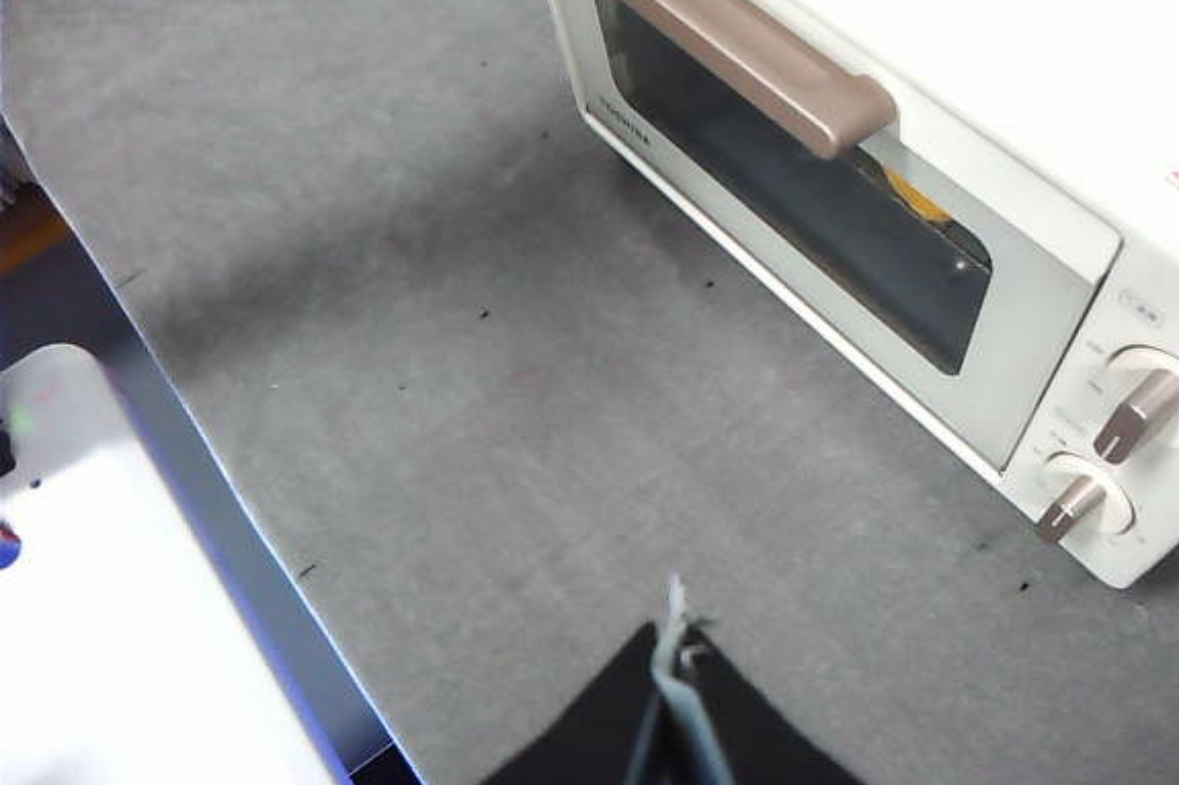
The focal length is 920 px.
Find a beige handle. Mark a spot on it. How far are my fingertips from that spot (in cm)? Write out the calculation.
Where the fingertips would meet: pixel (671, 644), depth ≈ 13.4 cm
Beige handle: pixel (827, 105), depth ≈ 27.7 cm
Forward = object depth − fingertip depth = 27.7 − 13.4 = 14.3 cm
Right of the fingertips ≈ 4.6 cm
Down from the fingertips ≈ -13.4 cm
Total distance = √(forward² + right² + down²) = √(14.3² + 4.6² + (-13.4)²) = 20.1 cm
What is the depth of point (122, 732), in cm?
41.2
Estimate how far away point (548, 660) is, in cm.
41.1
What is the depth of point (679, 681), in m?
0.109
